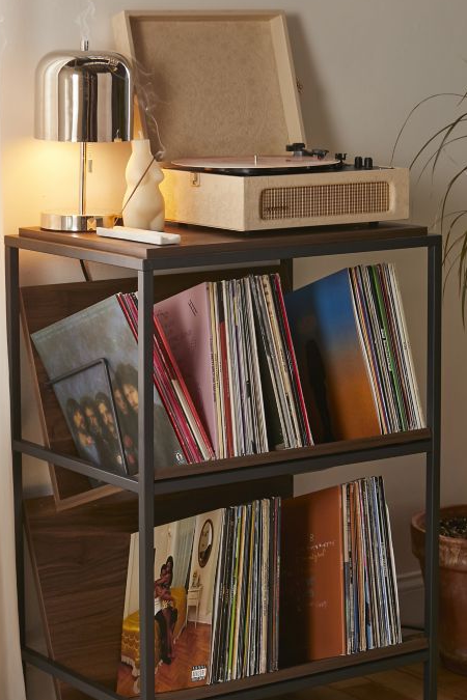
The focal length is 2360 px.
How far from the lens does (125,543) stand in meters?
4.56

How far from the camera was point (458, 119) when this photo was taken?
5.30 m

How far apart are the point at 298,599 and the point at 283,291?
2.11 feet

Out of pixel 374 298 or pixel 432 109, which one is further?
pixel 432 109

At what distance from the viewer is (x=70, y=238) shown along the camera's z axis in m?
4.13

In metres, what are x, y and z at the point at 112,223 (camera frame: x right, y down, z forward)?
(-0.22, -0.23, 4.34)

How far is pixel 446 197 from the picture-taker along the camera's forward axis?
5.40 meters

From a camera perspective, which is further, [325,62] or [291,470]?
[325,62]

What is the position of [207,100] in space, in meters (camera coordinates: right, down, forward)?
(-0.05, -0.49, 4.64)

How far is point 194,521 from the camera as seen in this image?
417 cm

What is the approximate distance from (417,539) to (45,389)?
1049mm

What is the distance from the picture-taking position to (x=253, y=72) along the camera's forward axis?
474 cm

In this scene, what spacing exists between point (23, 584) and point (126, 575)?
0.20 metres

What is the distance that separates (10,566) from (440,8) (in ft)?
5.64

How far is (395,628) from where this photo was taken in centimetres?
452

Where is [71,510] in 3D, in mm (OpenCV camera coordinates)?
(-310, 307, 4511)

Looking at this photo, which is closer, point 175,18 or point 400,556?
point 175,18

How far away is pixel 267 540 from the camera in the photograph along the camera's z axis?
430 centimetres

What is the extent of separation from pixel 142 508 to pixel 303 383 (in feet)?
2.32

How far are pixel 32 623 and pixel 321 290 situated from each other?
882mm

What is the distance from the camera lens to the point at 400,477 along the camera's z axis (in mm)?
5418
